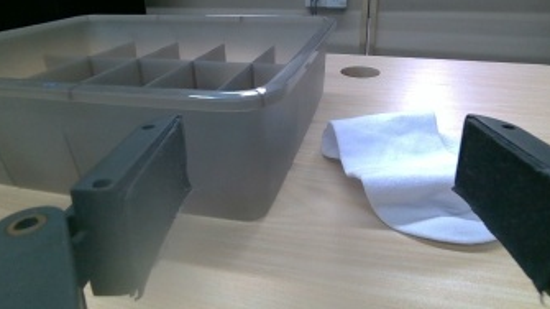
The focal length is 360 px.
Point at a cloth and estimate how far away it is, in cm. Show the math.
Position in the image: (393, 150)
Endpoints: (364, 116), (474, 243)
Apparent size = sqrt((474 - 364)^2 + (243 - 116)^2) = 168 px
Physical size ≈ 10.4 cm
Distance from the camera = focal length * physical size / apparent size = 360 * 10.4 / 168 = 22.3 cm
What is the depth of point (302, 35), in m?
0.37
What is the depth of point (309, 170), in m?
0.25
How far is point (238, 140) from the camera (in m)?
0.17
